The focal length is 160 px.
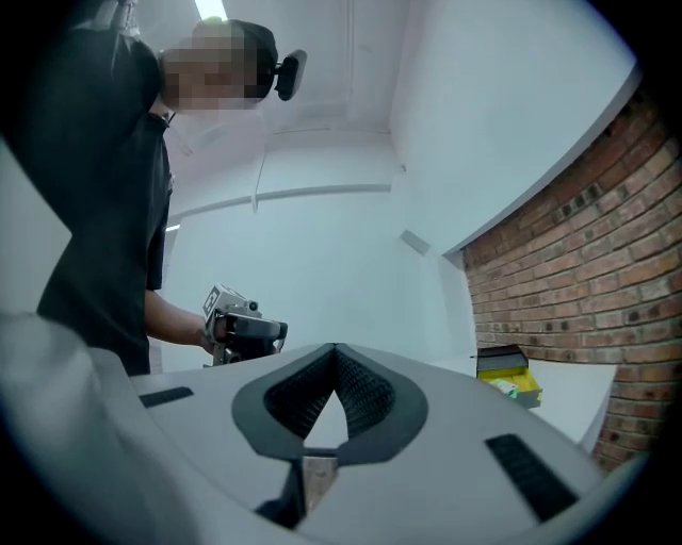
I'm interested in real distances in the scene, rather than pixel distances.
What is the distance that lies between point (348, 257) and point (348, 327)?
1.681 ft

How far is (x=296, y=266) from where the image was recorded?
1195 millimetres

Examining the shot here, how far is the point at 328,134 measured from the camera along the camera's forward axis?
5.267 ft

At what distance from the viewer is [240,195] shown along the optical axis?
1362mm

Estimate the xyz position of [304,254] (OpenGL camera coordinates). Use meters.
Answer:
(-0.272, 0.112, -1.221)

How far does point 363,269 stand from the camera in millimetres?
1177

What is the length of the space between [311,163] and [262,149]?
2.421 ft

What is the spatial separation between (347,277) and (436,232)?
722mm

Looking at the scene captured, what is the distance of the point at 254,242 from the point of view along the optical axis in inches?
49.62

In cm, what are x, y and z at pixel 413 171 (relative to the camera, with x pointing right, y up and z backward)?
(66.3, 87.0, -123.1)

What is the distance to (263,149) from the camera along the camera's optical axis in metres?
1.557

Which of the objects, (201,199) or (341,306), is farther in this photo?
(201,199)

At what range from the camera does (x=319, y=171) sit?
1412 millimetres

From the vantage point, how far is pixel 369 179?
1.374 meters

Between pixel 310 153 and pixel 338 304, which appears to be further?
pixel 310 153

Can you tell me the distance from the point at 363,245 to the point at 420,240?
0.424 m

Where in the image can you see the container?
(508, 379)

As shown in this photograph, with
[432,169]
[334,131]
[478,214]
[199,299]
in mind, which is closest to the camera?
[478,214]
